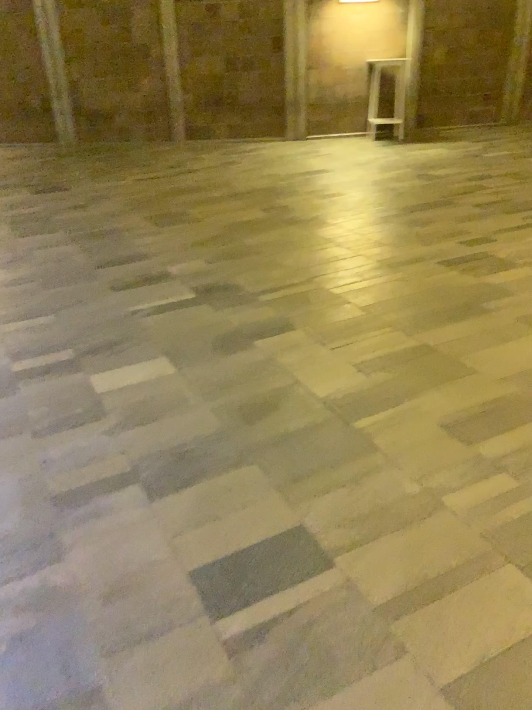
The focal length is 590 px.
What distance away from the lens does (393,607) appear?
162cm

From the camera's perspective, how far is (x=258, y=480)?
2.13 metres

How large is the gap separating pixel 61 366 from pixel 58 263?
1785 mm

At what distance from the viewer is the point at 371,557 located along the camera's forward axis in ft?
5.86

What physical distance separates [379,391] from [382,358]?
1.06ft

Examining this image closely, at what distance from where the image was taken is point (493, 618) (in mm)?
1572

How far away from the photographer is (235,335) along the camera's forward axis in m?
3.23

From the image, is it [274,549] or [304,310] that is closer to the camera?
[274,549]

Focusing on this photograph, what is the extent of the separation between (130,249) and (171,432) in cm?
267

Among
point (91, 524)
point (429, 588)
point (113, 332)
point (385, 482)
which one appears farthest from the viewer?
point (113, 332)

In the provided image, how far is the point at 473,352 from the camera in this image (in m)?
2.94

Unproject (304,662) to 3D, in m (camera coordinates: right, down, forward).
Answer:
(0.10, 0.79, 1.48)

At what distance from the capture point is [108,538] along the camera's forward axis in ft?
6.22

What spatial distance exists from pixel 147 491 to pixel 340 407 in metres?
0.92

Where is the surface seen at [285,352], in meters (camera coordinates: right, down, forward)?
(0.11, 0.03, 3.04)

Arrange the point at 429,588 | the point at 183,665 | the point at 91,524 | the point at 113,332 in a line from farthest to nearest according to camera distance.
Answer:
1. the point at 113,332
2. the point at 91,524
3. the point at 429,588
4. the point at 183,665

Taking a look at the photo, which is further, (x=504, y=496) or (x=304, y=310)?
(x=304, y=310)

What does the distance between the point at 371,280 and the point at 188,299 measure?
121cm

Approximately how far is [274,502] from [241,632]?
0.52 metres

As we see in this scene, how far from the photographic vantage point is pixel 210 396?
105 inches

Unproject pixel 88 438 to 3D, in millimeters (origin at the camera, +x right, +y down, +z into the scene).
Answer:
(-717, 370, 2398)

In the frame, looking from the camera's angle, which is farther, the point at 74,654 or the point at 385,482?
the point at 385,482

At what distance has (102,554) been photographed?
1832 mm
